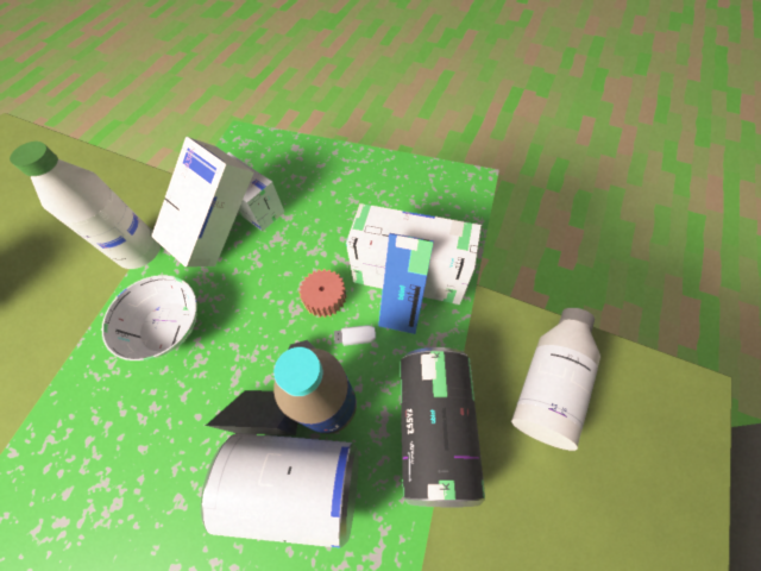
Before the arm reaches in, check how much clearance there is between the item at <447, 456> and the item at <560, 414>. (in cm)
4
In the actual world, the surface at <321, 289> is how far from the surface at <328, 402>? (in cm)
17
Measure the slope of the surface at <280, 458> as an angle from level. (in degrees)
33
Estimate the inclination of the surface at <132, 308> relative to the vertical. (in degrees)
31
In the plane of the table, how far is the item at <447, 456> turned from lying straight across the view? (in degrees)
90
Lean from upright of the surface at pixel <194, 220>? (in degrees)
52
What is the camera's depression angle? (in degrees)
63
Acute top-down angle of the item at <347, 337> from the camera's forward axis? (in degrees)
87
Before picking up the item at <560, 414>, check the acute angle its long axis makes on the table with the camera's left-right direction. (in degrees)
62
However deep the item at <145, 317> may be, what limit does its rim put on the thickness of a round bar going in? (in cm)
9
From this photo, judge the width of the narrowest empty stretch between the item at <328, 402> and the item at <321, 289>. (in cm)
7
